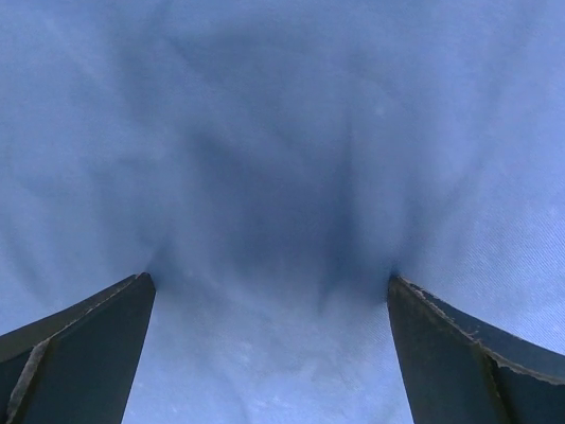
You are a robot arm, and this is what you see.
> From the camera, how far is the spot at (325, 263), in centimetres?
15.0 centimetres
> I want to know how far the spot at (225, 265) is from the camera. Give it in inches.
6.1 inches
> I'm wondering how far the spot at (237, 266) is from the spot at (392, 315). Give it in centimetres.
5.8 centimetres
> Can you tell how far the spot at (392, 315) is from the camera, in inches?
5.5 inches
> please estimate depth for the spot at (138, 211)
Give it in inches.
5.9 inches
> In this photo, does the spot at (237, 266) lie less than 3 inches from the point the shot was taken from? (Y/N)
N
